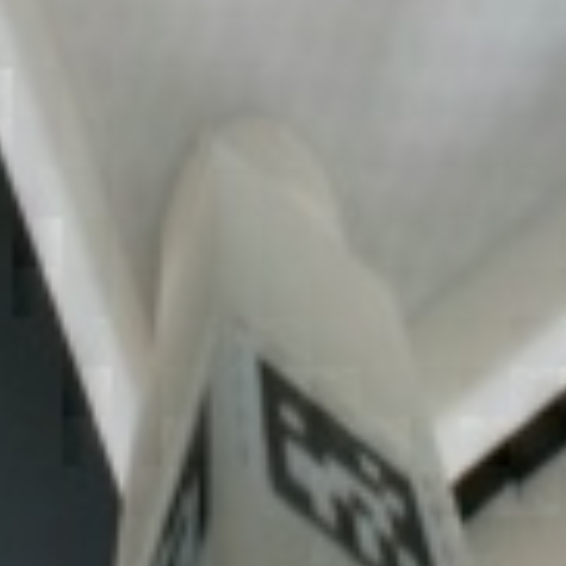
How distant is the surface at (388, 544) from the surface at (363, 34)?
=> It's about 0.085 metres.
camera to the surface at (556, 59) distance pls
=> The camera is 0.175 metres from the surface at (556, 59).
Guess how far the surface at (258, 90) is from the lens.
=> I'd estimate 0.172 metres.
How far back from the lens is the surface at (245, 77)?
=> I'd estimate 0.171 metres.
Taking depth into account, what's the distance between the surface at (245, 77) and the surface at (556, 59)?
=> Estimated: 0.055 metres.
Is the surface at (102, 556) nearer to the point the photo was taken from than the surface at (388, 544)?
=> No.
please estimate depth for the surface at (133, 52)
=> It's about 0.169 metres away.
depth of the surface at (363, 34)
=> Maybe 0.172 metres.
